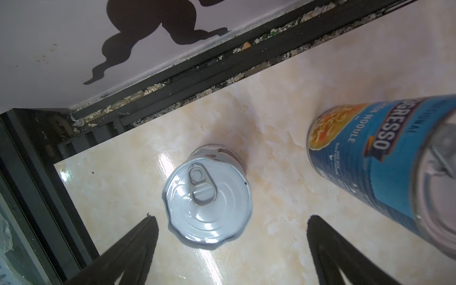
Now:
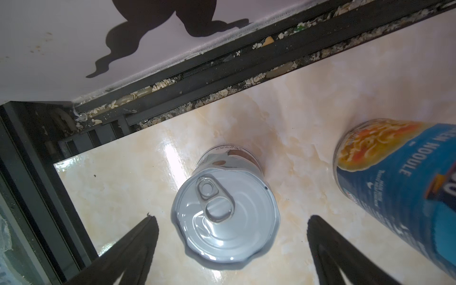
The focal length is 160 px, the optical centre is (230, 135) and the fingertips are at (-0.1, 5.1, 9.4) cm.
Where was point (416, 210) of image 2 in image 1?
[359, 167]
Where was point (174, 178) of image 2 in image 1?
[166, 170]
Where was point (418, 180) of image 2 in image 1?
[359, 143]
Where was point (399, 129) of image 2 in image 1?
[351, 109]
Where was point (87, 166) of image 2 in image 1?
[86, 164]
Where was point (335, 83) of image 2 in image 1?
[301, 77]
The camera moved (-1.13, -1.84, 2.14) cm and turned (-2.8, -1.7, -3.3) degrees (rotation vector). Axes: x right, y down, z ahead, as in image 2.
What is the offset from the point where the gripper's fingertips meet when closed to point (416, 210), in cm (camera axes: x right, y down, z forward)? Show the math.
Same point in image 1: (359, 167)
Lens distortion: small
Corrected for the turn = (359, 167) rotated by (2.8, 1.7, 3.3) degrees = (364, 167)
Disparity in x = 364 - 416 = -52 px
Pixels from centre = 364 - 230 = 134 px
Depth = (focal length × move right - pixels from centre × move ahead) / disparity = (160 × (-1.13) - 134 × 2.14) / (-52) = (-180.8 - 286.76) / (-52) = -467.56 / (-52) = 9.0 cm
Right of the camera ≈ 10.5 cm
Down from the camera ≈ 4.0 cm
From the fingertips = (right, down, depth) - fingertips = (10.5, 4.0, 9.0) - (-0.1, 5.1, 9.4) = (10.6, -1.1, -0.4) cm
Is that point where the fingertips would close? no
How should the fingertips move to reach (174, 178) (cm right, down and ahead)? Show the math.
Same point in image 1: (166, 170)
Lens distortion: small
Corrected for the turn = (166, 170) rotated by (2.8, 1.7, 3.3) degrees = (170, 158)
Disparity in y = 158 - 178 = -20 px
Pixels from centre = 158 - 135 = 23 px
Depth = (focal length × move down - pixels from centre × move ahead) / disparity = (160 × (-1.84) - 23 × 2.14) / (-20) = (-294.4 - 49.22) / (-20) = -343.62 / (-20) = 17.2 cm
Right of the camera ≈ -6.0 cm
Down from the camera ≈ 4.3 cm
From the fingertips = (right, down, depth) - fingertips = (-6.0, 4.3, 17.2) - (-0.1, 5.1, 9.4) = (-5.9, -0.8, 7.8) cm
Is that point where the fingertips would close? no
